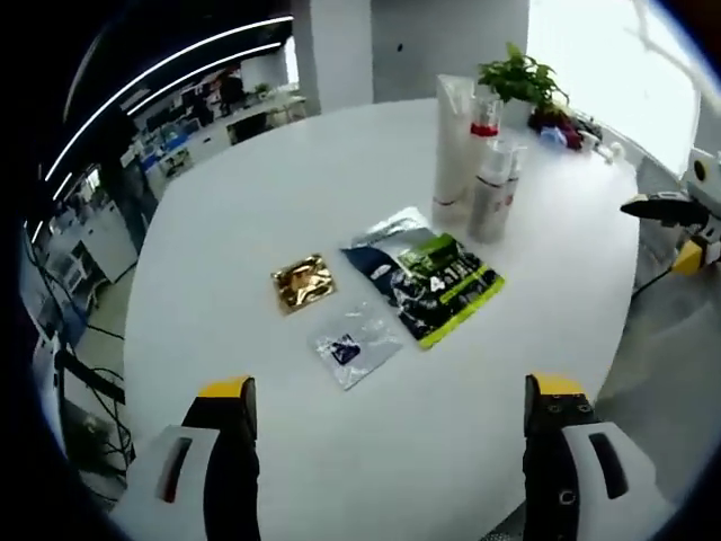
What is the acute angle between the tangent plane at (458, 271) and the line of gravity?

88 degrees

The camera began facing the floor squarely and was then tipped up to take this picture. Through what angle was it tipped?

41 degrees

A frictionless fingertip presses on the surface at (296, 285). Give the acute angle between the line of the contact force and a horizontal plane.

90 degrees

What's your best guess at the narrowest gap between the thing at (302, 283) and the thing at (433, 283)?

2.5 centimetres

